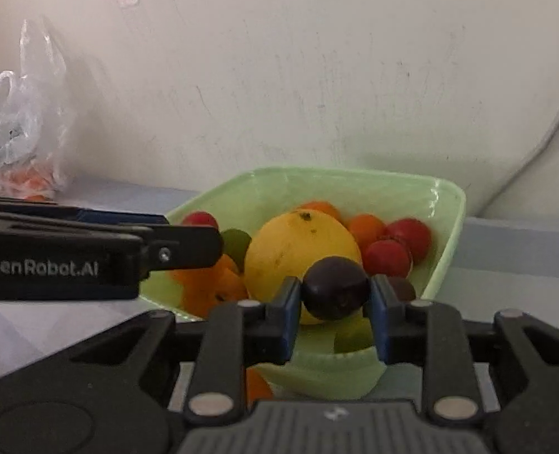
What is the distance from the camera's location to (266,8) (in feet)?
0.956

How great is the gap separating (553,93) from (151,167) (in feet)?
1.302

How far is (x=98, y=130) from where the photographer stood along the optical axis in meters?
0.459

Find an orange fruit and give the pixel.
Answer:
(257, 387)

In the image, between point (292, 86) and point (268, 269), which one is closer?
point (268, 269)

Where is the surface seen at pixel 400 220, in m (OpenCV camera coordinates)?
(0.073, -0.003, 0.243)

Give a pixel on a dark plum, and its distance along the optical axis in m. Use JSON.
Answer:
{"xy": [335, 287], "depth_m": 0.133}

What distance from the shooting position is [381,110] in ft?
0.968

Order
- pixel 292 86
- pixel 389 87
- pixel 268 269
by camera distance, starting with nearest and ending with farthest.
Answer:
pixel 268 269, pixel 389 87, pixel 292 86

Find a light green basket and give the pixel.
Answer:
(446, 243)

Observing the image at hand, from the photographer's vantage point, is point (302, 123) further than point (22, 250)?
Yes

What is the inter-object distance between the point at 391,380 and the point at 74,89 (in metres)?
0.466

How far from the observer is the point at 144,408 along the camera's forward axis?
5.9 cm

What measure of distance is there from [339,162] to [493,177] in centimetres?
12.6

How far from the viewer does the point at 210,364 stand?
2.89 inches

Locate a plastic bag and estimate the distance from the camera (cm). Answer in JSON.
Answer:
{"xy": [10, 143], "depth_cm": 41.8}

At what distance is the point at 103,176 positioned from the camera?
498 millimetres

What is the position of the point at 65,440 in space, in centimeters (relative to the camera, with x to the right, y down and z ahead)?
(-3.2, 3.1, 4.9)

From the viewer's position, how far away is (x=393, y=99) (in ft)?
0.940

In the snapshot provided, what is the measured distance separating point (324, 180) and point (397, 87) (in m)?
0.087

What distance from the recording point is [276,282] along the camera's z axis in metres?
0.196
